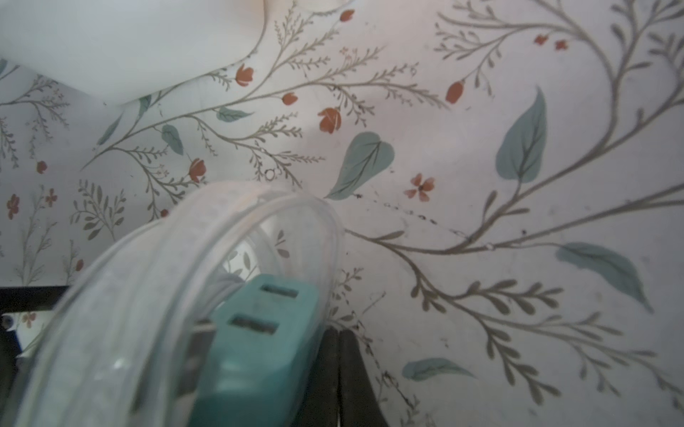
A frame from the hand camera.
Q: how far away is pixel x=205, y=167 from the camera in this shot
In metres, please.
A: 0.130 m
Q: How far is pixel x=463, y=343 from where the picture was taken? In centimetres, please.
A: 8.8 cm
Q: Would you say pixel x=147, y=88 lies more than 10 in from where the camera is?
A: no
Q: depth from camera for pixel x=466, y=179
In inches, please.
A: 3.6 in
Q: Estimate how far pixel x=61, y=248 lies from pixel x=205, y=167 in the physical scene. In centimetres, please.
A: 12.5 cm
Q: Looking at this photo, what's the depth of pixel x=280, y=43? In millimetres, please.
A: 123 mm
